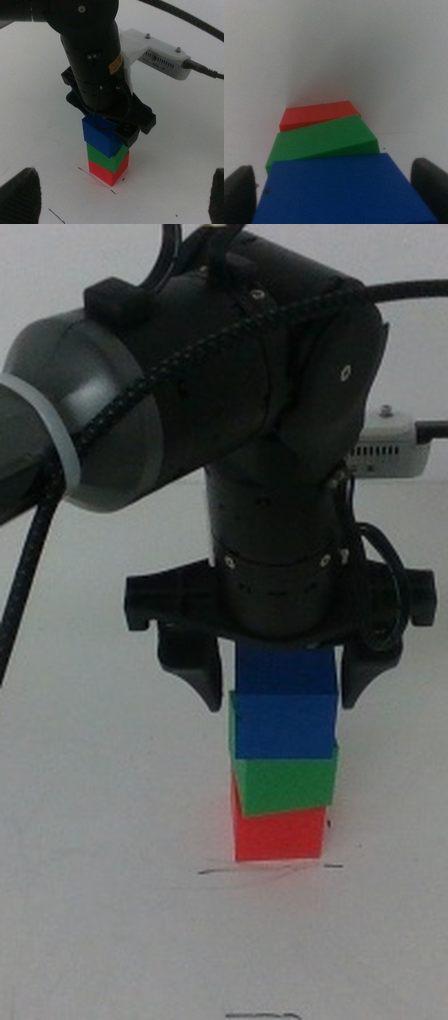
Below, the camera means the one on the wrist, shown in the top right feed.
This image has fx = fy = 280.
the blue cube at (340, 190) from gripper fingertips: 2.1 centimetres
